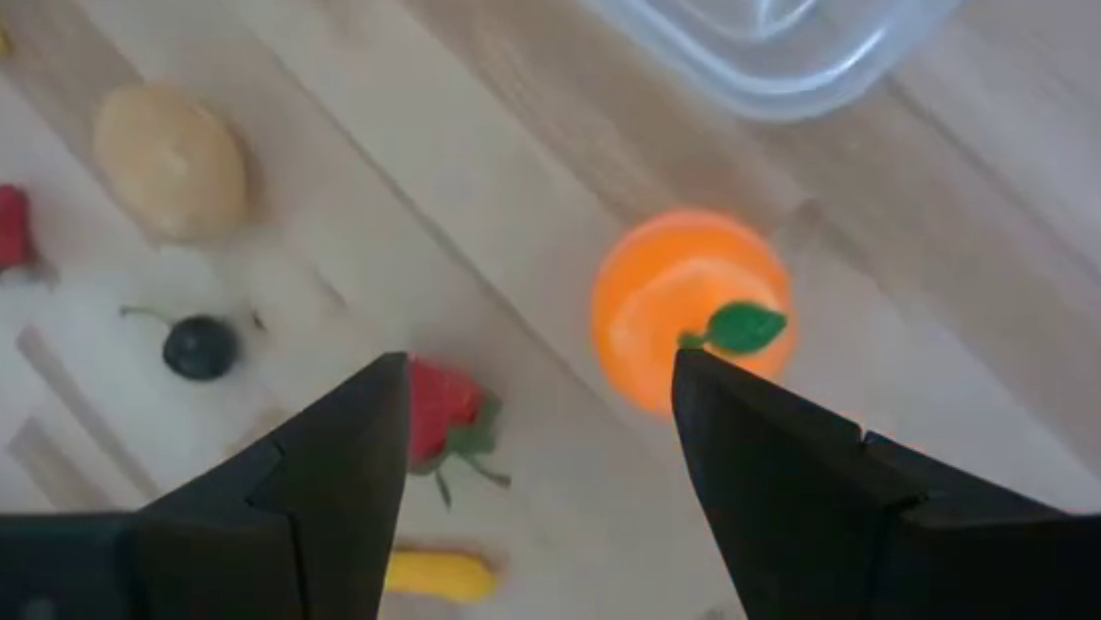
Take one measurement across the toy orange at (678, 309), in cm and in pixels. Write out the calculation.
Real size ~ 4.9 cm
Edge pixels: (594, 335), (786, 277)
Size in pixels = sqrt((786 - 594)**2 + (335 - 277)**2) = 201 px
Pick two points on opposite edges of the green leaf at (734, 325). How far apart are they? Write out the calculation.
Real size ~ 1.5 cm
Edge pixels: (712, 316), (771, 340)
Size in pixels = sqrt((771 - 712)**2 + (340 - 316)**2) = 64 px
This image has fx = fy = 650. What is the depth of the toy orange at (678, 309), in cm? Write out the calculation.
Distance from the camera = focal length * real size / size in pixels = 650 * 4.9 / 201 = 15.8 cm
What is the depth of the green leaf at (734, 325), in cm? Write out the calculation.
Distance from the camera = focal length * real size / size in pixels = 650 * 1.5 / 64 = 15.2 cm
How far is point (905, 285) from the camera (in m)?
0.18
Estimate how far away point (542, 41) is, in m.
0.20
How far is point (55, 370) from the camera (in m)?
0.28
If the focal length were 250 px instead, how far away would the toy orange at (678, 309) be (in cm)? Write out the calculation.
Distance from the camera = focal length * real size / size in pixels = 250 * 4.9 / 201 = 6.1 cm
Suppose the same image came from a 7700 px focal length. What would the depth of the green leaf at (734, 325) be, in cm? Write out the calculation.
Distance from the camera = focal length * real size / size in pixels = 7700 * 1.5 / 64 = 180.5 cm
